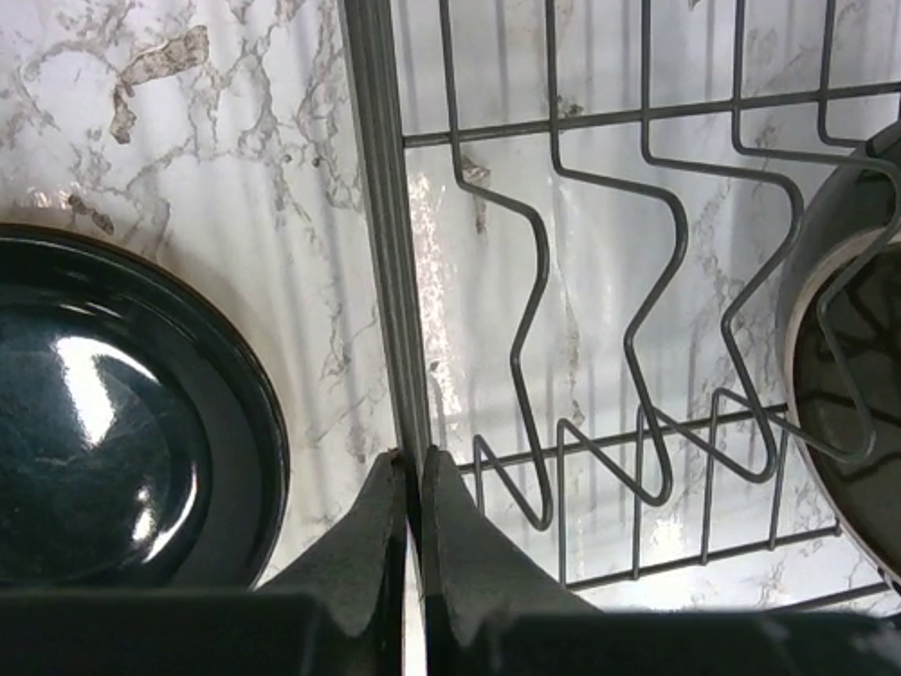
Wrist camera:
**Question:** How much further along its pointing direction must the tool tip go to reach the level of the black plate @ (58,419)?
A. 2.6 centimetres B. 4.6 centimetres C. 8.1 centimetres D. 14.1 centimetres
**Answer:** B

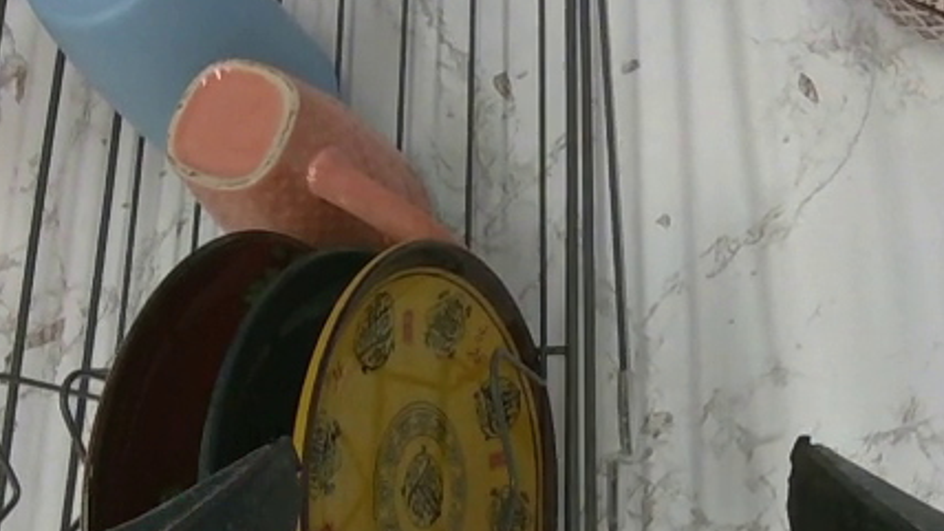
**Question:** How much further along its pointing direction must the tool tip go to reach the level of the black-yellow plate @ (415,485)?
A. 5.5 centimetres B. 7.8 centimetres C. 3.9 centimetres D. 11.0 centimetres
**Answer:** A

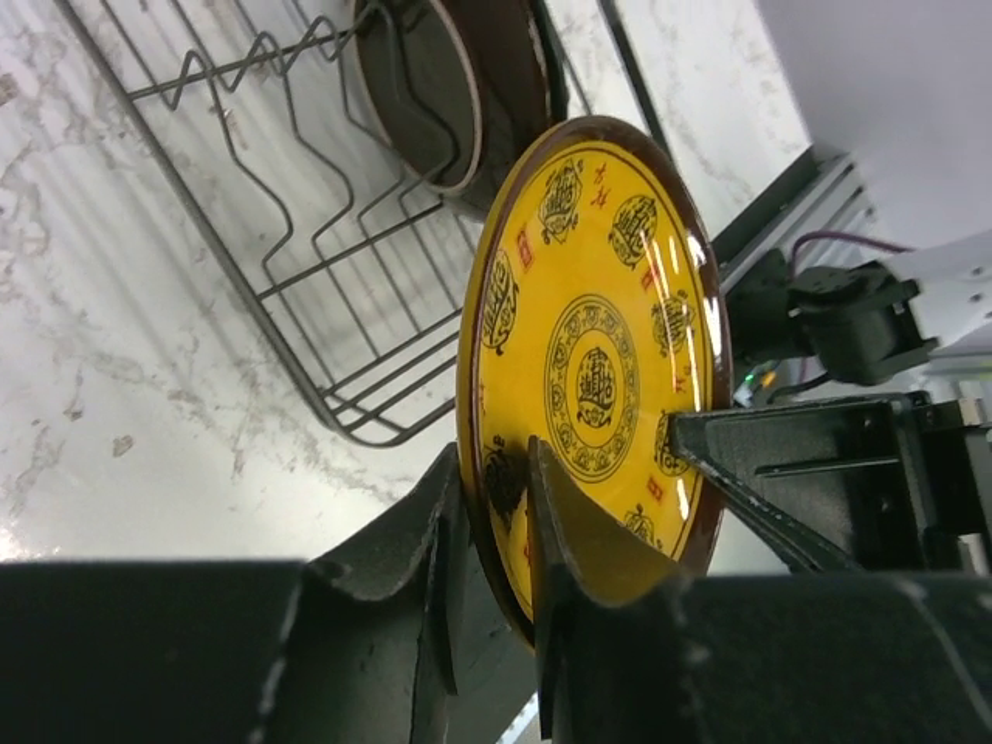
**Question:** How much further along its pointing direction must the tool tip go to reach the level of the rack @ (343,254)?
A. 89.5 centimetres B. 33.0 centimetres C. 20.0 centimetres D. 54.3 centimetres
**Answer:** C

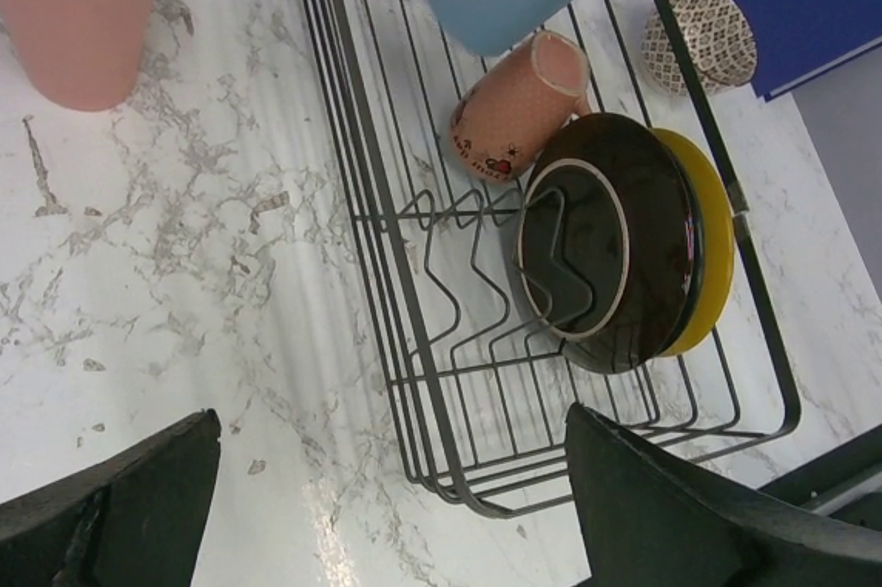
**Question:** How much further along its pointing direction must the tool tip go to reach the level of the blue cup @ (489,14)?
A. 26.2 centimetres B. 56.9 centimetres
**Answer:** A

